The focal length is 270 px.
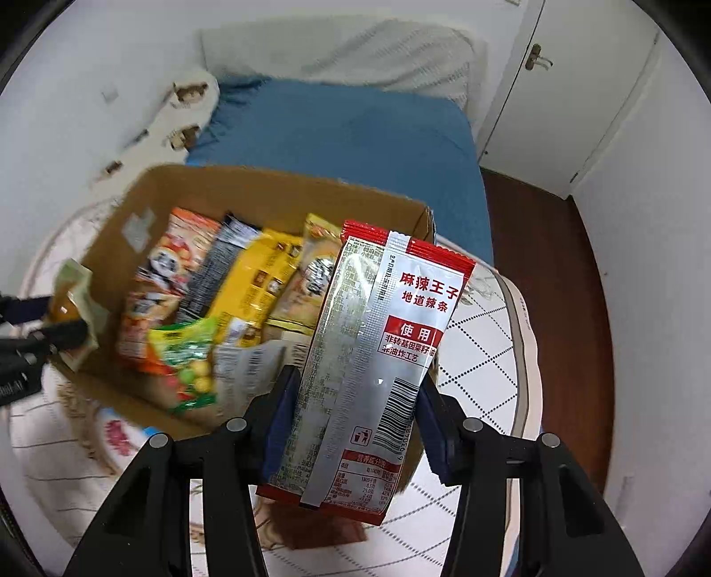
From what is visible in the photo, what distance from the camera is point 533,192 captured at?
59.39 inches

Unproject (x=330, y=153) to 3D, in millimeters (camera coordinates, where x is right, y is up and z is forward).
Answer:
(-80, 504, 859)

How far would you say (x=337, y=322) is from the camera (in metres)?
0.100

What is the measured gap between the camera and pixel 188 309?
251 millimetres

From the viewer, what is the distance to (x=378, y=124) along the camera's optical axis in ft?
3.104

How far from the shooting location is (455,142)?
93.8 centimetres

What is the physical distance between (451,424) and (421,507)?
0.229 m

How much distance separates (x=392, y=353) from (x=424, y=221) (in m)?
0.184

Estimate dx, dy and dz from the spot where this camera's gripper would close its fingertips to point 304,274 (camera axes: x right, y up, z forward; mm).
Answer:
(-51, 62, 150)

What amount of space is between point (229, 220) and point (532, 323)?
1.329 metres

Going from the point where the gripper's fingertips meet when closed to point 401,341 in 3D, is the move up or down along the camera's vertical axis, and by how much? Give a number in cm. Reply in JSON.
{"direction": "up", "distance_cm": 2.1}

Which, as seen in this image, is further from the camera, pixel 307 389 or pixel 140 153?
pixel 140 153

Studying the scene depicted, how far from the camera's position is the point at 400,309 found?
0.318ft

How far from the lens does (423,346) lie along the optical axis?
0.317ft

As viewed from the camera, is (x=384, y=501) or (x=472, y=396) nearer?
(x=384, y=501)

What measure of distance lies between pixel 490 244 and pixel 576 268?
1.079 m

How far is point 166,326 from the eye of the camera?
0.229 meters

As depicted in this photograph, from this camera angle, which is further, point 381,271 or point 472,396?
point 472,396

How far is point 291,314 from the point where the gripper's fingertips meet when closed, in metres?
0.159

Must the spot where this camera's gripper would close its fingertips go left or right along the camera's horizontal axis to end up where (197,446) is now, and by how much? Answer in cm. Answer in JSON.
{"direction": "left", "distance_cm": 4.8}

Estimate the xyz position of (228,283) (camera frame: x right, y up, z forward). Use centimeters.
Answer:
(-12.9, 1.6, 26.4)

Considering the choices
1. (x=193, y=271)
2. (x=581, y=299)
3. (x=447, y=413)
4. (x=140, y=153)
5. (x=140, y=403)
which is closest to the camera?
(x=447, y=413)

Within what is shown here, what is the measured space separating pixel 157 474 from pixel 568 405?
1.532 m

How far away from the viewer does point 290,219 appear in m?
0.291

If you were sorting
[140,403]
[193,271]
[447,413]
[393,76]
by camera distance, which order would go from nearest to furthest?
[447,413]
[140,403]
[193,271]
[393,76]

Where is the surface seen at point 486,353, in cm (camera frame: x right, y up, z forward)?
(16.3, -6.7, 30.6)

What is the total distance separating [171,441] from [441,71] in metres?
1.551
